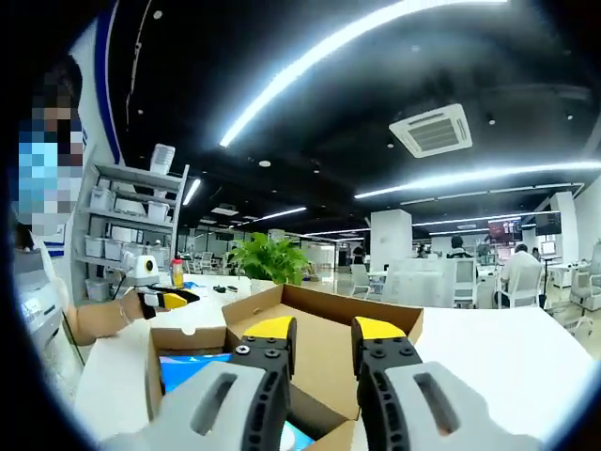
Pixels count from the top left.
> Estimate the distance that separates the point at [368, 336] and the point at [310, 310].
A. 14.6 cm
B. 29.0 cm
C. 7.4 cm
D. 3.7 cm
B
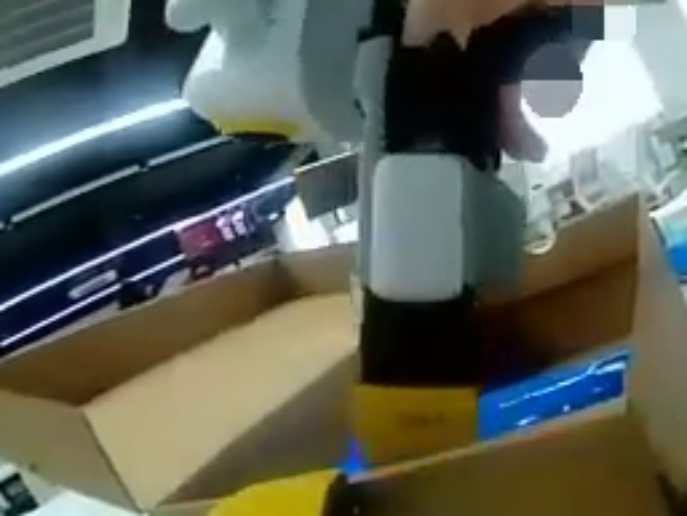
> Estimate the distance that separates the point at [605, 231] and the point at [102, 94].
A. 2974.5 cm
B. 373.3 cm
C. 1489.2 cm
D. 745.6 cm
B
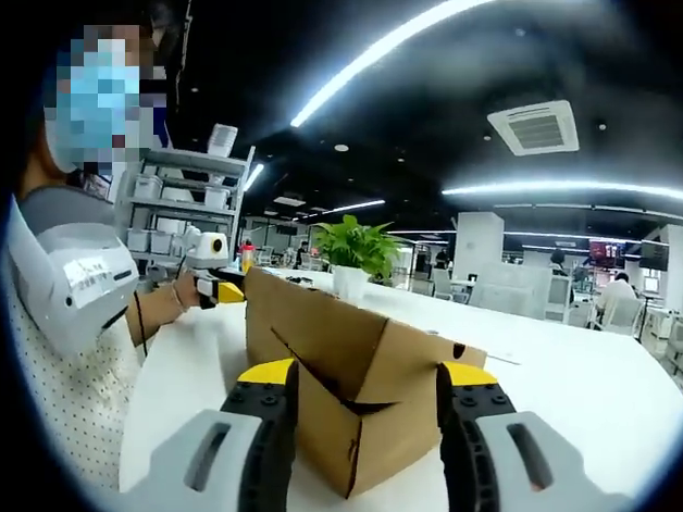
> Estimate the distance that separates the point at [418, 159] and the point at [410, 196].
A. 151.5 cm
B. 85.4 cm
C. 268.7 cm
A
